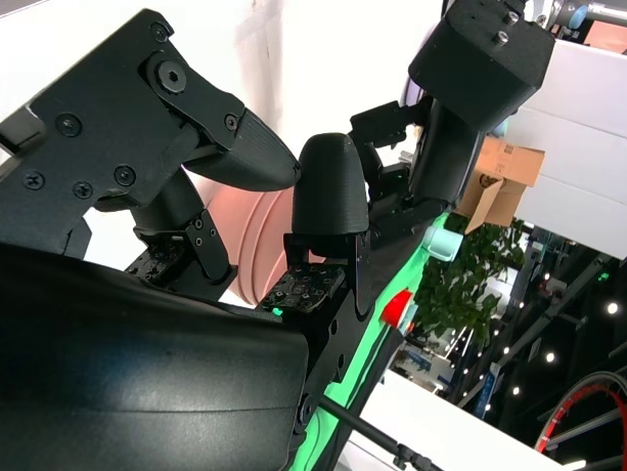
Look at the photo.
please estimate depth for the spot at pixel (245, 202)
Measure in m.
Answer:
Roughly 0.340 m
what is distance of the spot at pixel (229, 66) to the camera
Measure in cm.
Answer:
Roughly 29.2 cm
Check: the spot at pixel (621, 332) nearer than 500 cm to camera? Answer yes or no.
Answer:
Yes
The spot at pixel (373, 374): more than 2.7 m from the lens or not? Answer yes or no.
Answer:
No
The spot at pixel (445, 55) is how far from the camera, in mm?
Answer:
Roughly 209 mm
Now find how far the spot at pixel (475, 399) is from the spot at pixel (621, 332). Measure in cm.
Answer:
Roughly 178.2 cm
